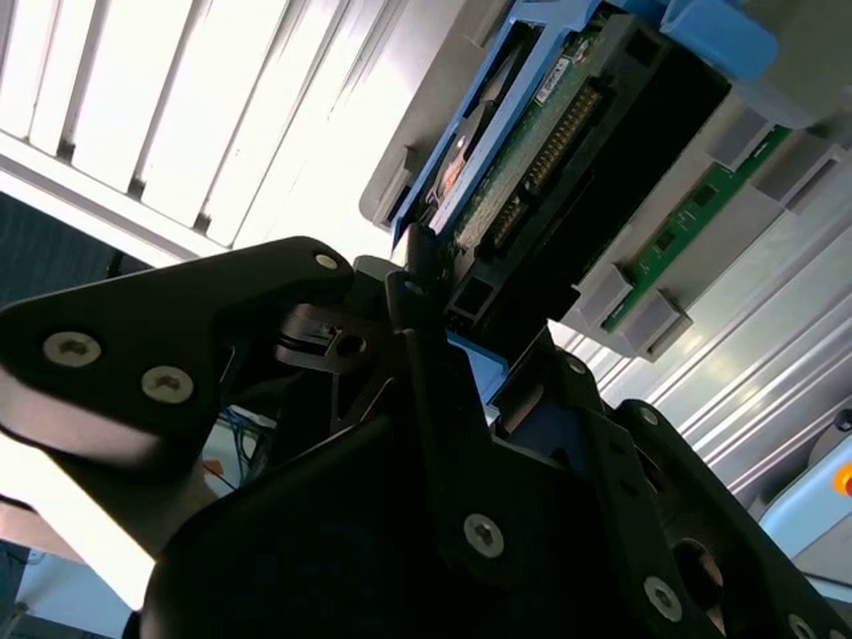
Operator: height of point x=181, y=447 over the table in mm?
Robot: 243mm
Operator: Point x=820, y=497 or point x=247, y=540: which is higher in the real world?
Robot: Point x=247, y=540
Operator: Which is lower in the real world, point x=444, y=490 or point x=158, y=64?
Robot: Point x=158, y=64
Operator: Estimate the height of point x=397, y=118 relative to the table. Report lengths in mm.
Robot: 0mm
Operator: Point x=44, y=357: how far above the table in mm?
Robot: 239mm
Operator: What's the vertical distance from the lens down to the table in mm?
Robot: 291mm
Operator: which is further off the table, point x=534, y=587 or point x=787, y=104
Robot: Point x=534, y=587
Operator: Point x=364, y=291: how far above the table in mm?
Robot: 189mm
